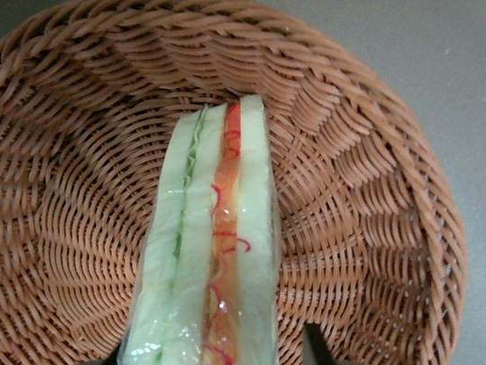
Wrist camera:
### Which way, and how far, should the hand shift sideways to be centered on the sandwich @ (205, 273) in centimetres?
0.6 cm left

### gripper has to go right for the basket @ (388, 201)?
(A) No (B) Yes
B

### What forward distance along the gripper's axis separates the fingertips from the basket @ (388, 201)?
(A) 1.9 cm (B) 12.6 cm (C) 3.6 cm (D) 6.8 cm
A

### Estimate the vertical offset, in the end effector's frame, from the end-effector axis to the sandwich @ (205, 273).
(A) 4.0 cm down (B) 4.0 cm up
B

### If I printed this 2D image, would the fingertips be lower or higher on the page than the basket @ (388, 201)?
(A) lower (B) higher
A

